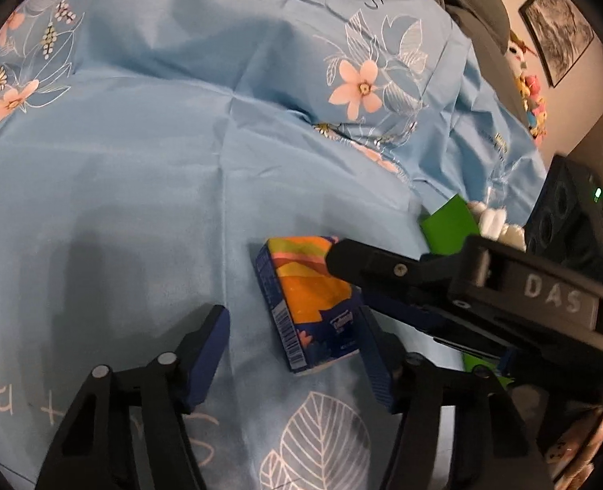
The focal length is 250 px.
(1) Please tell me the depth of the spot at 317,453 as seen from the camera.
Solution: 9.6 centimeters or so.
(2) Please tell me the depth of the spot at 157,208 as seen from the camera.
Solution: 13.6 centimeters or so.
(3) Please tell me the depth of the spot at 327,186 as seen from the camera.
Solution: 23.9 centimeters or so.
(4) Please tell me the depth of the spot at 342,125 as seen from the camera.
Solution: 34.0 centimeters or so.
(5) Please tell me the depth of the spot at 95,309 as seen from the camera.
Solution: 8.6 centimeters or so.
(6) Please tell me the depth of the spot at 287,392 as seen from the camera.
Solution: 11.2 centimeters or so.
